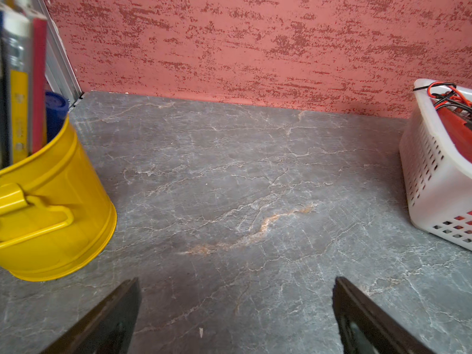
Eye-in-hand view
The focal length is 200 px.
In image terms, is the white perforated basket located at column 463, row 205 left of the end effector?
a) Yes
b) No
b
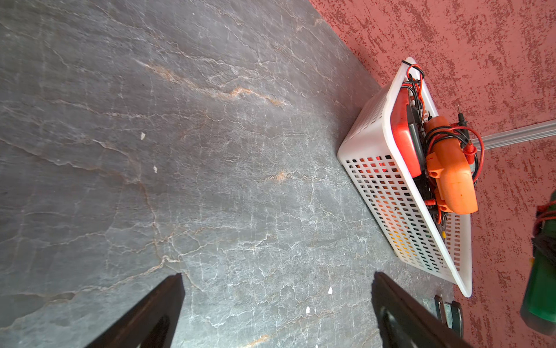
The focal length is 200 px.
In image terms, is the white perforated basket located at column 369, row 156 left of the end effector?
a) No
b) Yes
a
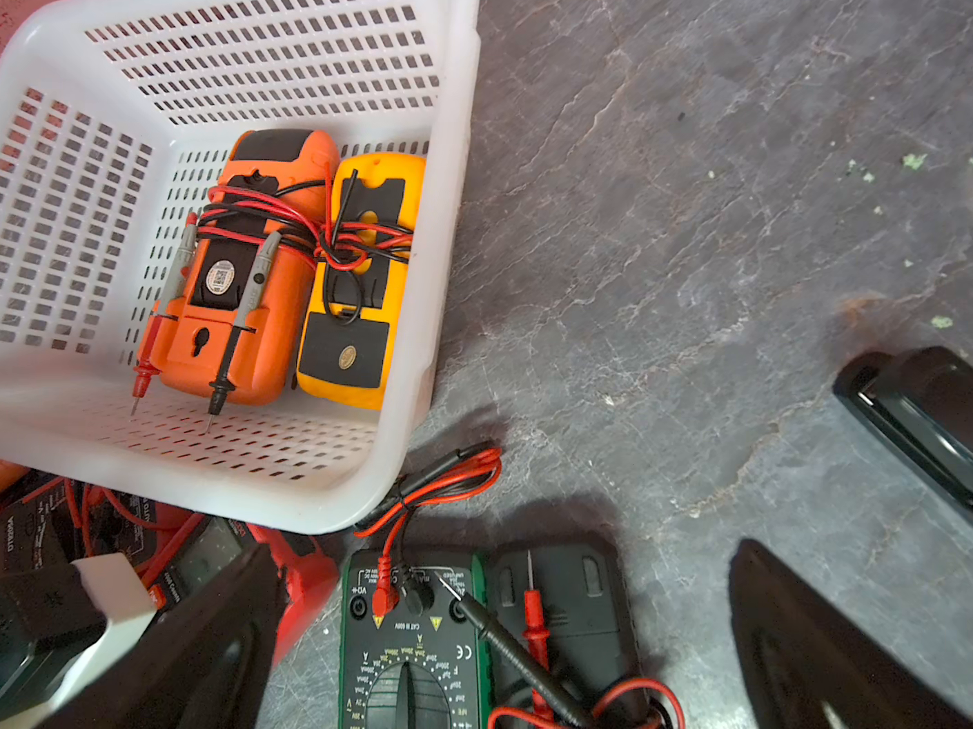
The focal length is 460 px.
In image terms, is the white basket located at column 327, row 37 left of the end effector?
a) No
b) Yes
b
